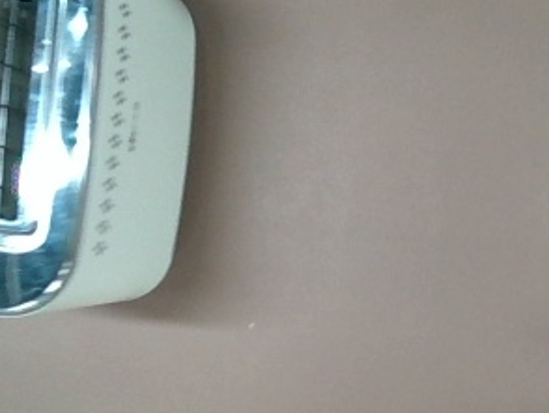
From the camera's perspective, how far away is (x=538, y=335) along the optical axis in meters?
0.53

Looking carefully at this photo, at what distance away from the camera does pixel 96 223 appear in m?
0.46

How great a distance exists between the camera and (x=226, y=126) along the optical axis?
60.3cm

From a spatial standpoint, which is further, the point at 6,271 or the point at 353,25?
the point at 353,25

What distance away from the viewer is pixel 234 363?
1.924 ft

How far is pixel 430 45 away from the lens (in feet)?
1.87

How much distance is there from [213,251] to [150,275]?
0.196 feet

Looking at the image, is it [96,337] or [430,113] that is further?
[96,337]

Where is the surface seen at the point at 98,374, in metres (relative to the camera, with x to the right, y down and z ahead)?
(-0.143, 0.139, 0.612)

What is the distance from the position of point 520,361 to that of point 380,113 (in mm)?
224

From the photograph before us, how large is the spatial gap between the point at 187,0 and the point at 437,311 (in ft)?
1.04

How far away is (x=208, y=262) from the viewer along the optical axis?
1.961 ft

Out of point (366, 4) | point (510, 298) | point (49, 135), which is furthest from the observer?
point (366, 4)

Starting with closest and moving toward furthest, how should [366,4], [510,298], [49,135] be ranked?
[49,135]
[510,298]
[366,4]

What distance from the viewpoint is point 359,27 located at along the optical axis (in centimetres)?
58.5

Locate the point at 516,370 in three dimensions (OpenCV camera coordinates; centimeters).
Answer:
(18.7, 12.7, 53.3)

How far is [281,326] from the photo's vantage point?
580 mm

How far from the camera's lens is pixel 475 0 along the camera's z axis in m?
0.56

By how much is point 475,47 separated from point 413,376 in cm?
26.2

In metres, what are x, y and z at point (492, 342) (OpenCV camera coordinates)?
(0.169, 0.105, 0.540)

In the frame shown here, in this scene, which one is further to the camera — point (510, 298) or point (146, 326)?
point (146, 326)

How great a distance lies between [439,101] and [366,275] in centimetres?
14.7

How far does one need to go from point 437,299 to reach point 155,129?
24.2cm
